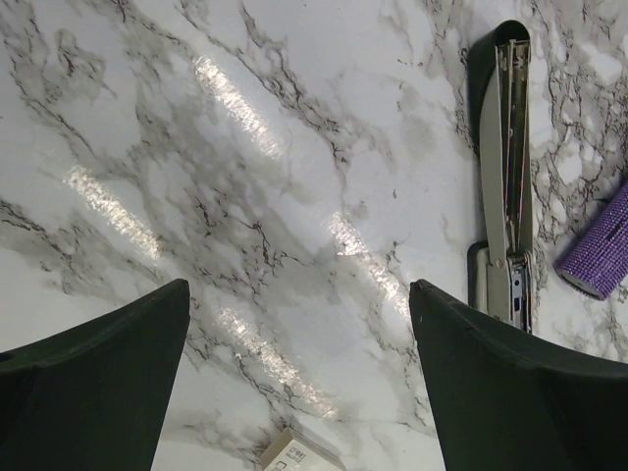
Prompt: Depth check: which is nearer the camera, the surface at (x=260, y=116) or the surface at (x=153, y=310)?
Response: surface at (x=153, y=310)

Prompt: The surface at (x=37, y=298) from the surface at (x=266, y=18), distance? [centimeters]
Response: 19.8

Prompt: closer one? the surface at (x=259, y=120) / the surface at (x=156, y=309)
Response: surface at (x=156, y=309)

